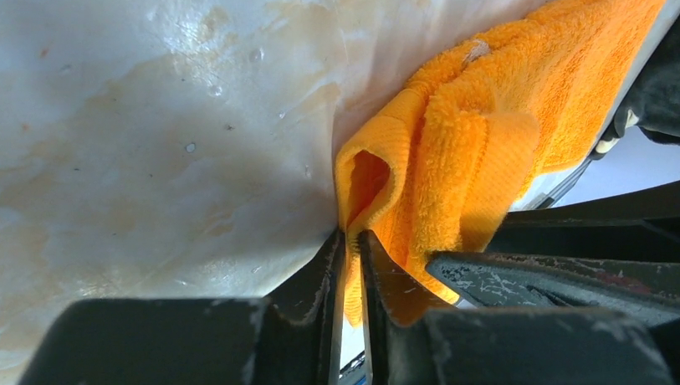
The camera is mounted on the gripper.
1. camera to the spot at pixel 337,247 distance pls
approx. 0.126 m
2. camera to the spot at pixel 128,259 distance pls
approx. 0.086 m
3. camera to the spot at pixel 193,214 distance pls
approx. 0.092 m
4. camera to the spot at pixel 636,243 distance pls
approx. 0.111 m
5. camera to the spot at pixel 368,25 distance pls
approx. 0.094 m
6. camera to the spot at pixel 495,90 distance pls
approx. 0.118 m
